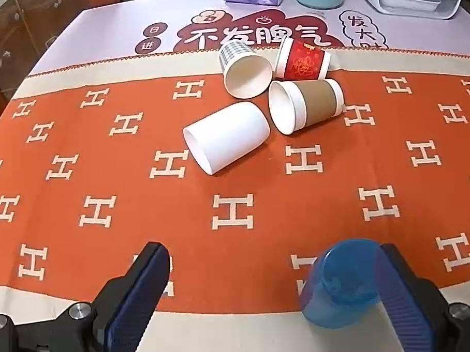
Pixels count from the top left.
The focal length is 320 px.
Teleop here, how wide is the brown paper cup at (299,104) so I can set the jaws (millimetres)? 60 millimetres
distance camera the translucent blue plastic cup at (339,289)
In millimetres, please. 213 millimetres
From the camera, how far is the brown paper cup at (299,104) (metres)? 0.391 metres
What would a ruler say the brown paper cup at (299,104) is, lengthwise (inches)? 4.1 inches
